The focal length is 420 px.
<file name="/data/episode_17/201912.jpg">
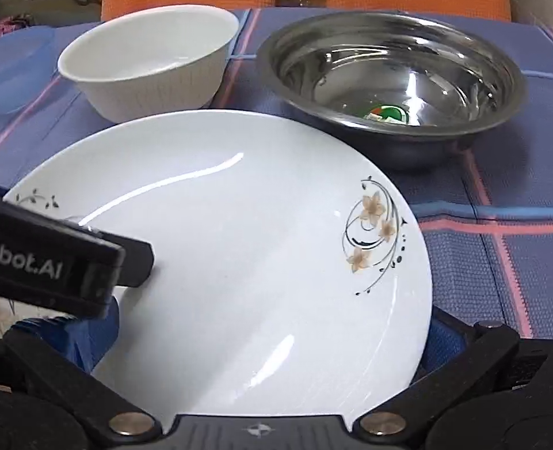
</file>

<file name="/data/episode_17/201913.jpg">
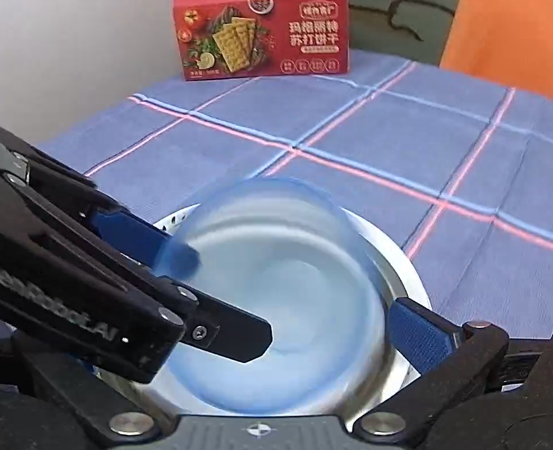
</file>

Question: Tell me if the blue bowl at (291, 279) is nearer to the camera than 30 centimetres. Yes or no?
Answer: yes

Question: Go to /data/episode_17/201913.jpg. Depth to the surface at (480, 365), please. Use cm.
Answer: approximately 7.5 centimetres

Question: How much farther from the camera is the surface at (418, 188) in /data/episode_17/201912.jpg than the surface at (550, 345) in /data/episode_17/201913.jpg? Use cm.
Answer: 12.6 centimetres

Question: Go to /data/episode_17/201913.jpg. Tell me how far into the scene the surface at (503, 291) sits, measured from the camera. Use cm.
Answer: approximately 26.0 centimetres

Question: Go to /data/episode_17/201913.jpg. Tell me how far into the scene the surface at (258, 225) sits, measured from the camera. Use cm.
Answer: approximately 16.8 centimetres

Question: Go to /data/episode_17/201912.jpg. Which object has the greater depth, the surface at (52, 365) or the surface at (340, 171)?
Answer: the surface at (340, 171)

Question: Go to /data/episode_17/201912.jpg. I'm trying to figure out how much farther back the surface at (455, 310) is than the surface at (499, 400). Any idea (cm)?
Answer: approximately 9.6 centimetres

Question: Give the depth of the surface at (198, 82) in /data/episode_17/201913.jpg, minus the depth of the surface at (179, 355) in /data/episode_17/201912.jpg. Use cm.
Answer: 41.7 centimetres

